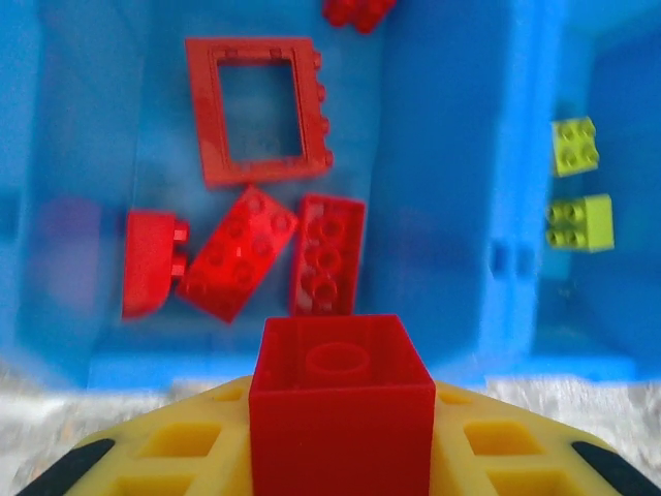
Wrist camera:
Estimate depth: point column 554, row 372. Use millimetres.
roughly 216 millimetres

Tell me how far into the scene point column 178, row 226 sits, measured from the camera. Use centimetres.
roughly 18.1 centimetres

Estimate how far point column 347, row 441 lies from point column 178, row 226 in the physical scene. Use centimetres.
roughly 14.1 centimetres

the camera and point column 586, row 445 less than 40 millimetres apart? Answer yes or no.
no

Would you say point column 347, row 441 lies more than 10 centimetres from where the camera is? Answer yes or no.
no

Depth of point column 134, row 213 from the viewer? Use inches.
roughly 6.8 inches

